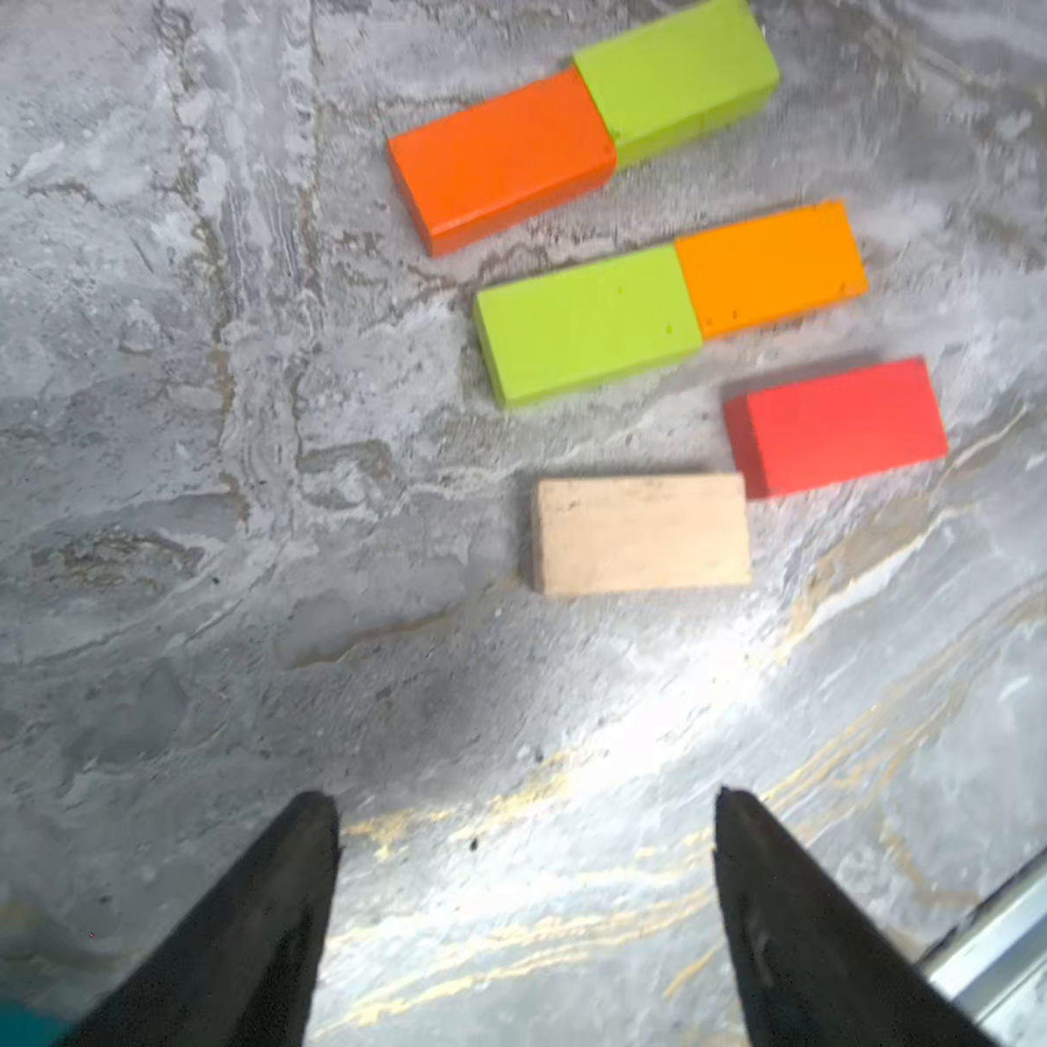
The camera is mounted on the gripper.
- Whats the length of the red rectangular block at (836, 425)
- 63 millimetres
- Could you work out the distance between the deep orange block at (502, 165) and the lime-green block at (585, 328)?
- 50 millimetres
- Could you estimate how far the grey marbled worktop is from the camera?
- 153 millimetres
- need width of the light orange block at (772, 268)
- 30 millimetres
